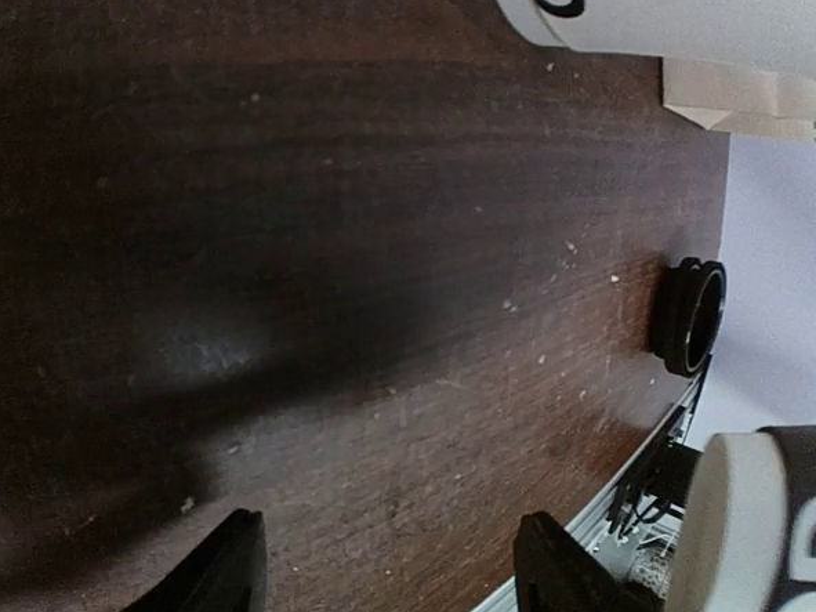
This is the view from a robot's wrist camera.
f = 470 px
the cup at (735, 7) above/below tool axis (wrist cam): 4.7 inches up.
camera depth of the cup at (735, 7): 2.9 inches.
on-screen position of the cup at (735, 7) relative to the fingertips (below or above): Above.
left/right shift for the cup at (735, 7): 3.2 inches to the right.
